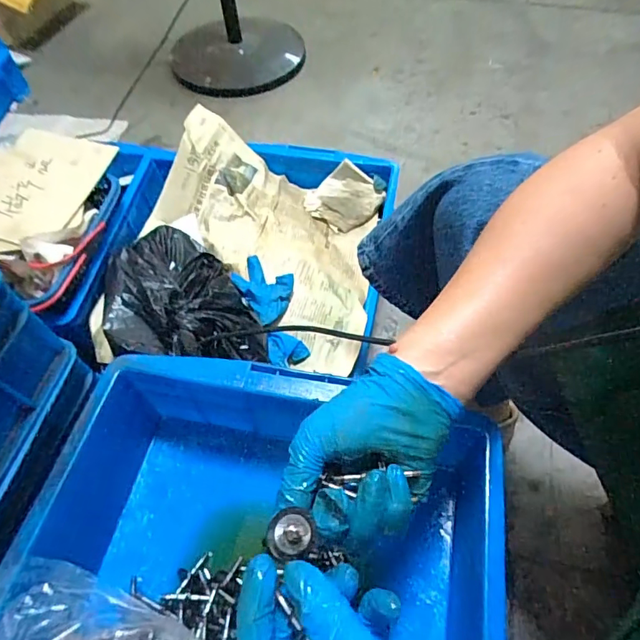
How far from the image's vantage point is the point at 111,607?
35.0 cm

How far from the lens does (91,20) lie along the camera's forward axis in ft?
4.212

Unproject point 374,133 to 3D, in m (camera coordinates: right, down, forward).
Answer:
(0.130, -0.431, 1.095)

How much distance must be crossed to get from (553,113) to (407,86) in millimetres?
356

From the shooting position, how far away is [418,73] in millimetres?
1202

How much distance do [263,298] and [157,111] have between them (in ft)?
2.442

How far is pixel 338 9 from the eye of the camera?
4.538 ft

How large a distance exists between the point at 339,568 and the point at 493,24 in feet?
4.706

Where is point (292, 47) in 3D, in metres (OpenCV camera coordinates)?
(-0.070, -0.742, 1.298)

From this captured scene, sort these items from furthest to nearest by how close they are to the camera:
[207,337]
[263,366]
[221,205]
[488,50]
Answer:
[488,50], [221,205], [207,337], [263,366]

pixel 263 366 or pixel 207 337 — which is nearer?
pixel 263 366

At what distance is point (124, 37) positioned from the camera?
132.2 cm

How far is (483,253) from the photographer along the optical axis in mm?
302

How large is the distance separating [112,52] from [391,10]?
30.36 inches

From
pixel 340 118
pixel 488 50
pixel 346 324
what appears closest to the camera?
pixel 346 324

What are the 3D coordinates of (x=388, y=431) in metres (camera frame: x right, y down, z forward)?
(0.038, 0.061, 0.262)

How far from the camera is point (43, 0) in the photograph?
1258 millimetres

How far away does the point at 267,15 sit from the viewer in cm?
127.8

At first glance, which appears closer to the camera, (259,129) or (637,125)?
(637,125)

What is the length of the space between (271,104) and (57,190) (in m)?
0.590

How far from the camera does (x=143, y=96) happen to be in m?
1.141

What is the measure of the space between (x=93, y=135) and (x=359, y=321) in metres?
0.821

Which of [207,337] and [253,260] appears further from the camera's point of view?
[253,260]
